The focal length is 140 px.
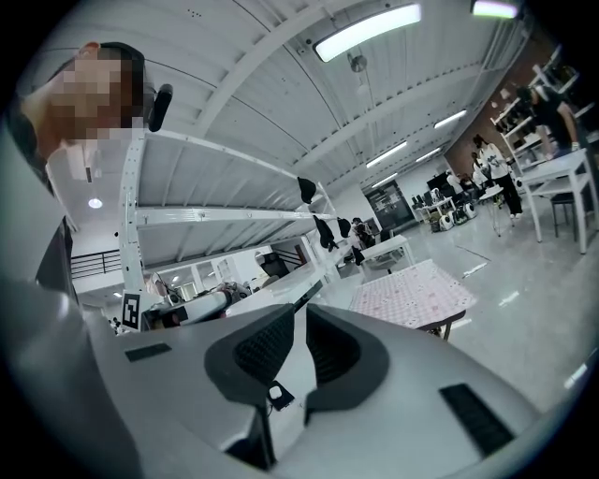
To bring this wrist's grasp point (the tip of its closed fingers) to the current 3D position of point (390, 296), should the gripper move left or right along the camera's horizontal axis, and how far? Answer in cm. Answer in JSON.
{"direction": "right", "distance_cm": 61.8}

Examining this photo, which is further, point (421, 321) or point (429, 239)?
point (429, 239)

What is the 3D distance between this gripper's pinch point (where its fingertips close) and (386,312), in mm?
868

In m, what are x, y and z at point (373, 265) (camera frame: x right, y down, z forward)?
(1.305, 0.484, 2.324)

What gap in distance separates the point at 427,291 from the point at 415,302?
116 millimetres

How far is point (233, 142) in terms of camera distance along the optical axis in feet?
5.176

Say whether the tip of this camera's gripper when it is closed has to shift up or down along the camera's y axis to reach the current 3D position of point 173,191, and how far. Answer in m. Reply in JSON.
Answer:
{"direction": "up", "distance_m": 0.357}

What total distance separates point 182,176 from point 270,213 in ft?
1.958

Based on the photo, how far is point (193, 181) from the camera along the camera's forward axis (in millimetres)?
746

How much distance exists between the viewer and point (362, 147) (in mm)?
2816

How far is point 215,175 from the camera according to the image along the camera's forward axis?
807 mm

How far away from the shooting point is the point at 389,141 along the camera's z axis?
2809 mm

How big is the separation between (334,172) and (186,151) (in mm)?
3654

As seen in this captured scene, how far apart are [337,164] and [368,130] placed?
109.2 cm

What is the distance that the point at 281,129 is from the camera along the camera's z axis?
1730mm

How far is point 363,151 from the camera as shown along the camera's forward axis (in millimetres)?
2968

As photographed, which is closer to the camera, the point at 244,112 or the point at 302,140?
the point at 244,112

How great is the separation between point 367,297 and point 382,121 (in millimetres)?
3101

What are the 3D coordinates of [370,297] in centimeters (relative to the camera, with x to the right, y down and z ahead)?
(53.1, 44.9, 96.7)

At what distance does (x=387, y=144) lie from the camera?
2.902 m

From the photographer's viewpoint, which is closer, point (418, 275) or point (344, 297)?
point (418, 275)

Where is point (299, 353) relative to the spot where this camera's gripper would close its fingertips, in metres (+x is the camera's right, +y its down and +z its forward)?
(0.001, 0.631, 0.600)

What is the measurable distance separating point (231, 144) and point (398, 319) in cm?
240.9

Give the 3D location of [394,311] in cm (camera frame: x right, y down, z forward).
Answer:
(53.4, 41.5, 66.5)

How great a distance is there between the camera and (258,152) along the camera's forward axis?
1.972 m

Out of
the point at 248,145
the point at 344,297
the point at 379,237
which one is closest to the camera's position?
the point at 344,297

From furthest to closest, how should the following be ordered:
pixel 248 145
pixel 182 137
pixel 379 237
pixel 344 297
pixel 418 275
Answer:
pixel 379 237 → pixel 248 145 → pixel 344 297 → pixel 418 275 → pixel 182 137
